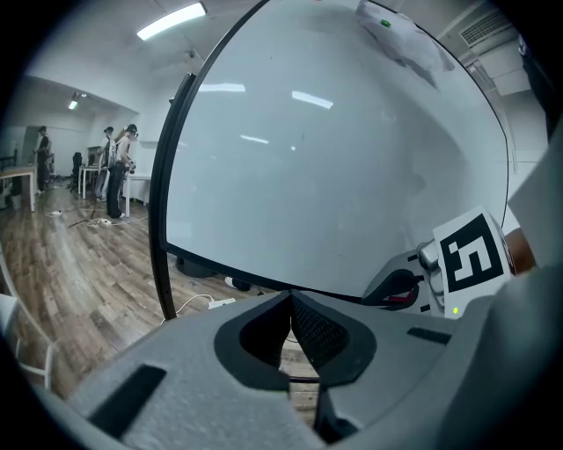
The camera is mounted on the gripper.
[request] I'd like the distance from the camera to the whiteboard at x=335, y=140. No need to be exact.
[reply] From where the picture was taken, the whiteboard at x=335, y=140 is about 16 centimetres away.
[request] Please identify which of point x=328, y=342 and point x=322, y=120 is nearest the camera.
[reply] Of the two, point x=328, y=342 and point x=322, y=120, the one nearest the camera is point x=328, y=342.
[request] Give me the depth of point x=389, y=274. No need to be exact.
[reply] The camera's distance to point x=389, y=274 comes out to 16 centimetres.
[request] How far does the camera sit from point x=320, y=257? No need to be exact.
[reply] From the viewpoint of this photo, point x=320, y=257 is 20 centimetres away.
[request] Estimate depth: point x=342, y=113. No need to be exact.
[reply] The depth of point x=342, y=113 is 15 centimetres.
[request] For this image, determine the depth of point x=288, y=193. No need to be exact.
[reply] Point x=288, y=193 sits 18 centimetres from the camera.
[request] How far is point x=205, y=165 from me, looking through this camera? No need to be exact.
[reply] Seen from the camera, point x=205, y=165 lies at a depth of 17 centimetres.
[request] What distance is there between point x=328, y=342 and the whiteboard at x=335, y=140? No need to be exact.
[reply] As the crow flies, point x=328, y=342 to the whiteboard at x=335, y=140 is 21 centimetres.
